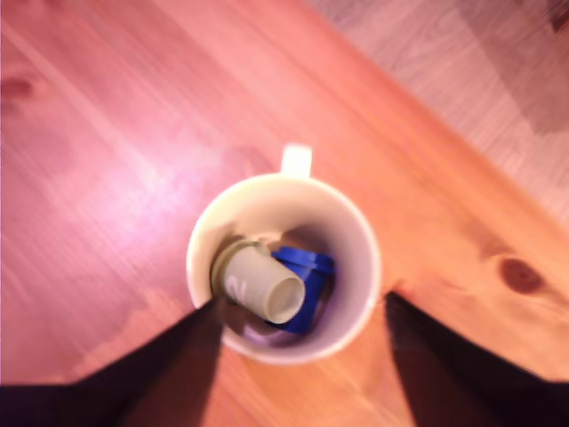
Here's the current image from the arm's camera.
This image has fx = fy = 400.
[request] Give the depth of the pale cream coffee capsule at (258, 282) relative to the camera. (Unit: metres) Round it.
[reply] About 0.17 metres
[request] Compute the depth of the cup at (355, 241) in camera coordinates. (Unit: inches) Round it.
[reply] About 7 inches
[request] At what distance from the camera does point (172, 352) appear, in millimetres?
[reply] About 91 millimetres
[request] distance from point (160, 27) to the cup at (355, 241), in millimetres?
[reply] About 215 millimetres
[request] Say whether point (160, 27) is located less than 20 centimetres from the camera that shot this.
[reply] No
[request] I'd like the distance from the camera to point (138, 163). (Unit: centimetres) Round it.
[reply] About 26 centimetres
